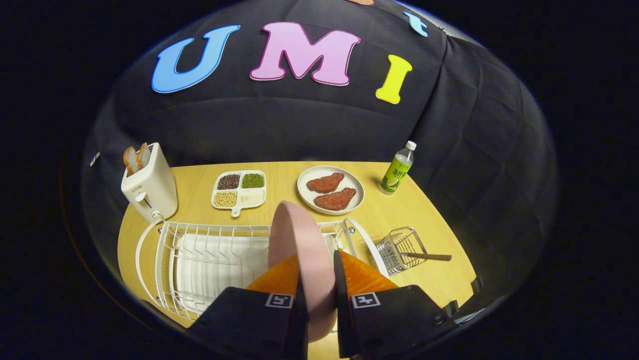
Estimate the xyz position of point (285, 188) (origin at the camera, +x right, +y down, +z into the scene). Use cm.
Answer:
(-11.2, 0.7, 47.3)

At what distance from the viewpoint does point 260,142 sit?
54.6 cm

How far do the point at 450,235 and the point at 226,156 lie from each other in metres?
0.875

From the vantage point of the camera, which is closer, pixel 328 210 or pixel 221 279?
pixel 221 279

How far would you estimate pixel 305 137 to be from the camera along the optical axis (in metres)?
0.602

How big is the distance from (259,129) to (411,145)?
1.627 feet

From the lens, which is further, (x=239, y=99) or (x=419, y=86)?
(x=419, y=86)

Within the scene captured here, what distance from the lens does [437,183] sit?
81.9 cm

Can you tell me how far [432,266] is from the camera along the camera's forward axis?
318mm

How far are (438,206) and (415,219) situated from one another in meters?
0.587

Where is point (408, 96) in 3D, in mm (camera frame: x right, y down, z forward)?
(417, -506, 605)

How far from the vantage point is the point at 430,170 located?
83.6 cm

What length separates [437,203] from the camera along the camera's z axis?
85.0 cm

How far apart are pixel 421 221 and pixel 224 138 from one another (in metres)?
0.741

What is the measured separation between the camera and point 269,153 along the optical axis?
1.961 ft

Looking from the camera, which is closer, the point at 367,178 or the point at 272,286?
the point at 272,286

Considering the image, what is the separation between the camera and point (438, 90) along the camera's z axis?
1.930 feet
